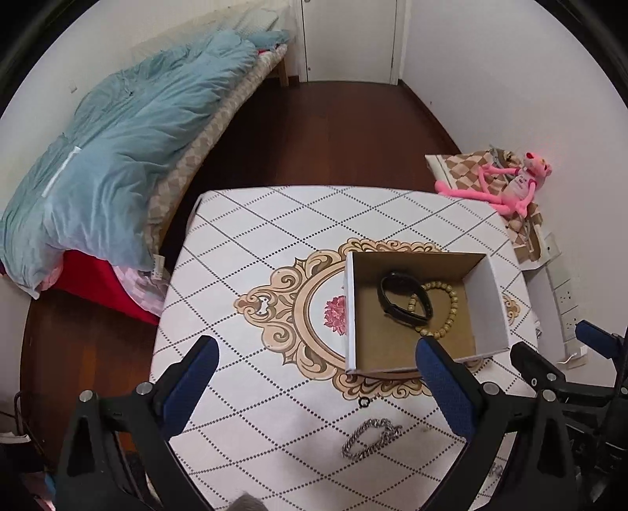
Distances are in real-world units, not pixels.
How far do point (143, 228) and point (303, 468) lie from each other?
44.1 centimetres

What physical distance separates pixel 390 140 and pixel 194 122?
3.660 feet

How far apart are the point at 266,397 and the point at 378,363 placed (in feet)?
0.442

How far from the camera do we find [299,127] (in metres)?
1.301

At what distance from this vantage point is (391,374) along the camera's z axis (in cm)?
24.9

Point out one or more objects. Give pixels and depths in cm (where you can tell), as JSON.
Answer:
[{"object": "wooden bead bracelet", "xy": [444, 311]}, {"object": "small black ring", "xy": [364, 402]}, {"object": "silver chain bracelet", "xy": [369, 438]}, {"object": "blue duvet", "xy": [130, 149], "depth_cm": 31.3}, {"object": "open cardboard box", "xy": [491, 299], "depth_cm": 22.8}, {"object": "pink plush toy", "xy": [510, 185], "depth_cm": 59.2}]

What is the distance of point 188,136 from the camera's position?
475 millimetres

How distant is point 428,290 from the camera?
0.294 m

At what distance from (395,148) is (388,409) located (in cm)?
130.3

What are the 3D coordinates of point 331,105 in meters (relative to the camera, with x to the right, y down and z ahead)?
(0.116, -1.170, 1.466)

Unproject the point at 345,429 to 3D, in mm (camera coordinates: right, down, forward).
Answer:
(33, 179, 222)

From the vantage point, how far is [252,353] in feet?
0.880

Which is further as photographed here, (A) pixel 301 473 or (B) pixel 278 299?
(B) pixel 278 299

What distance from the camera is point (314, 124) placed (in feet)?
4.329

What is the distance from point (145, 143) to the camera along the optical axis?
1.142ft

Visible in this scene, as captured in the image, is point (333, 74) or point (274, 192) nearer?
point (274, 192)

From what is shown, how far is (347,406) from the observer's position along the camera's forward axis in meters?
0.235
